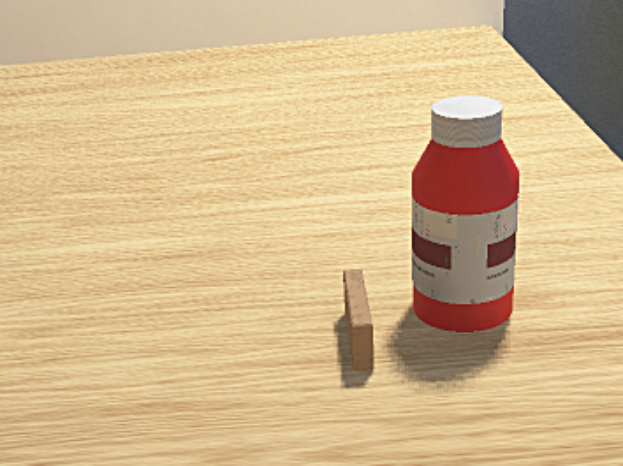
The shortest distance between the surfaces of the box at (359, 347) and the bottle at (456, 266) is 2.4 cm.
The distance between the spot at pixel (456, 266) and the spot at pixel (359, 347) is 5.8 cm.
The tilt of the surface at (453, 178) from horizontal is 62°.
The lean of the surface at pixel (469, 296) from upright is 0°.
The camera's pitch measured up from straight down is 64°.
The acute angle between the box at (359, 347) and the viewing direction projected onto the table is 1°.
